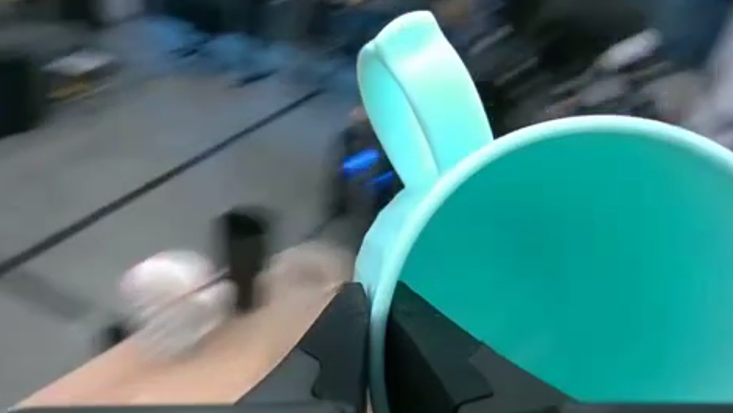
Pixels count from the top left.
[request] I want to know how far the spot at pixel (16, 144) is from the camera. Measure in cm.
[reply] The spot at pixel (16, 144) sits about 303.2 centimeters away.
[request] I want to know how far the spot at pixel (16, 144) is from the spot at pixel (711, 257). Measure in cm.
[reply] I get 375.0 centimeters.
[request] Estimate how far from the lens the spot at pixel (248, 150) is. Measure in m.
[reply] I'd estimate 3.557 meters.
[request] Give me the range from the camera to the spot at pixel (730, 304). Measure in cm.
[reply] Close to 11.0 centimeters.
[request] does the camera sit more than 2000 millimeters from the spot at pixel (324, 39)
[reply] yes
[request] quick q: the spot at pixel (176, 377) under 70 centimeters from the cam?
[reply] yes
